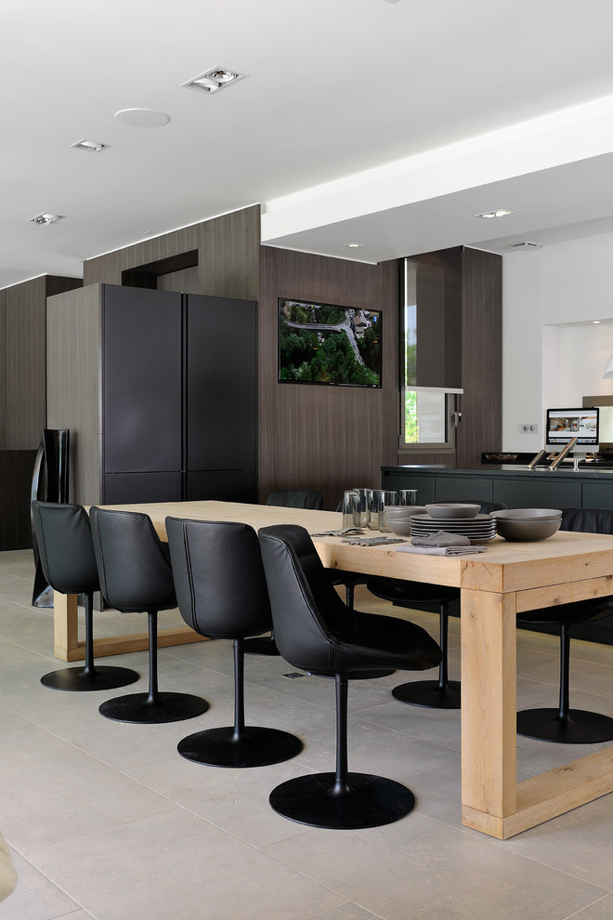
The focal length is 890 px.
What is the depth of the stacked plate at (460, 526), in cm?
301.6
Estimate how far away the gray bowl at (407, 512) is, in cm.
335.0
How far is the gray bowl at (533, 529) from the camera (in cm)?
303.7
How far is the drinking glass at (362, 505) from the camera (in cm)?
349.6
